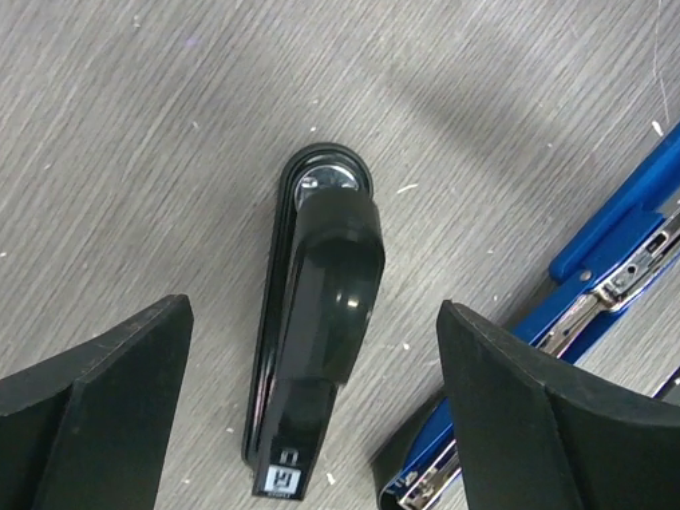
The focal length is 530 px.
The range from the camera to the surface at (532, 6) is 23.4 centimetres.
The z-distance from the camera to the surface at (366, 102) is 23.3 centimetres.
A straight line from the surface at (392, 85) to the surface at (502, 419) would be 17.2 centimetres long.
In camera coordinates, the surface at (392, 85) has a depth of 23.3 centimetres.
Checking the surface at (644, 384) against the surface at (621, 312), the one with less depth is the surface at (621, 312).
